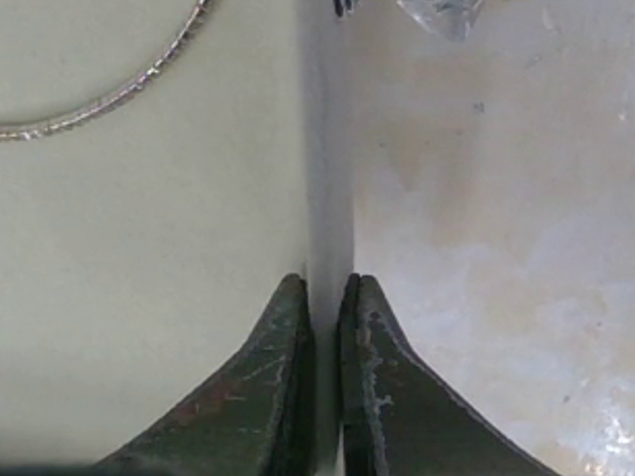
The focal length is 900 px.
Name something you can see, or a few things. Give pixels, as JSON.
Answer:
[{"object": "open drawer", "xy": [40, 288]}]

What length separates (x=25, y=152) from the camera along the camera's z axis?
0.157m

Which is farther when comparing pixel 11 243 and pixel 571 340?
pixel 571 340

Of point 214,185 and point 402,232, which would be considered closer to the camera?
point 214,185

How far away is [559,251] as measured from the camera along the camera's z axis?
24.0cm

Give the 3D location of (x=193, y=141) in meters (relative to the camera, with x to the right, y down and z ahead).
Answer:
(-0.020, -0.016, 0.149)

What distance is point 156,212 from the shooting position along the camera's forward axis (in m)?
0.157

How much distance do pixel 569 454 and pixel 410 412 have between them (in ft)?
0.657

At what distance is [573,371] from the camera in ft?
0.844

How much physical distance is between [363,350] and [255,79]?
53mm

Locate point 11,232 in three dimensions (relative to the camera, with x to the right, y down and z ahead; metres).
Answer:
(-0.056, -0.001, 0.168)

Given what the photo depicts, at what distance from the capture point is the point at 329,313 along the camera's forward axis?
0.422 feet

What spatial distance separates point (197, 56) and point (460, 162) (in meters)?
0.108

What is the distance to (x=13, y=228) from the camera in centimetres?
16.7

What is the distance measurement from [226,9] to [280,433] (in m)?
0.073

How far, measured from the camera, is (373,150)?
0.236 metres

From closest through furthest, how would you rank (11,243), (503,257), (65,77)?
(65,77)
(11,243)
(503,257)

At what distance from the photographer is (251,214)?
0.504ft
